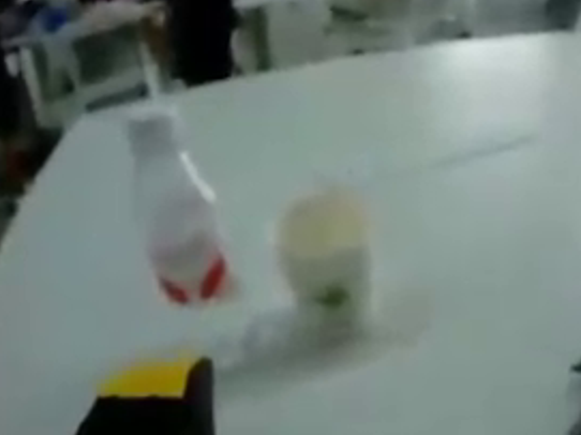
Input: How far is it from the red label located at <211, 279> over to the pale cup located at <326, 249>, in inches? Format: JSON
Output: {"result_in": 3}
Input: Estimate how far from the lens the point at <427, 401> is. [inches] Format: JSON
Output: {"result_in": 10}
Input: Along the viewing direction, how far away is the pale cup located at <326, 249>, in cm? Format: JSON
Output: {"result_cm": 29}
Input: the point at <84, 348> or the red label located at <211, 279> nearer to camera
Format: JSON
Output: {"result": "red label located at <211, 279>"}
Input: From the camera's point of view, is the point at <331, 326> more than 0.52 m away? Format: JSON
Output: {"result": false}
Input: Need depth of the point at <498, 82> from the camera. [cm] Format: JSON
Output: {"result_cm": 74}
